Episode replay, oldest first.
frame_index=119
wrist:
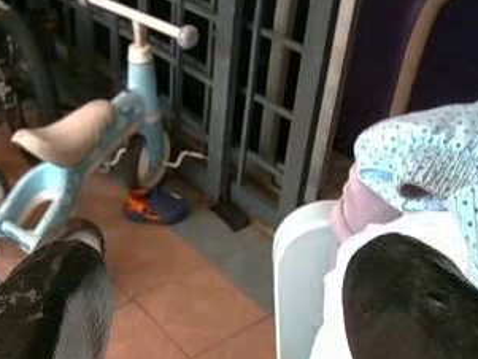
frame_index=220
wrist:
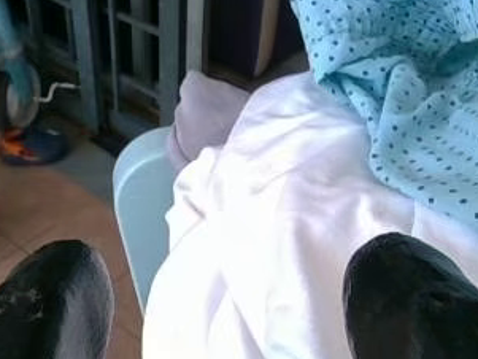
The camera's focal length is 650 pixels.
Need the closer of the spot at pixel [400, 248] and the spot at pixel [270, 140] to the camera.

the spot at pixel [400, 248]

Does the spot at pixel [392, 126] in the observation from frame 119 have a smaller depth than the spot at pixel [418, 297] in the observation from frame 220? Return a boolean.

false

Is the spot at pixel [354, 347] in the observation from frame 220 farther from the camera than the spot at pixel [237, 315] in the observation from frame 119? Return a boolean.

false

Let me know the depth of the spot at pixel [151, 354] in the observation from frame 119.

3.4 feet

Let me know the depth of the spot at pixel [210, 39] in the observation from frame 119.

4.1 feet

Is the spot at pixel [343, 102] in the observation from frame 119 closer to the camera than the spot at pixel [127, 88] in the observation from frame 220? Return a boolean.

false

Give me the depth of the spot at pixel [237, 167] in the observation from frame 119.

4.2 feet

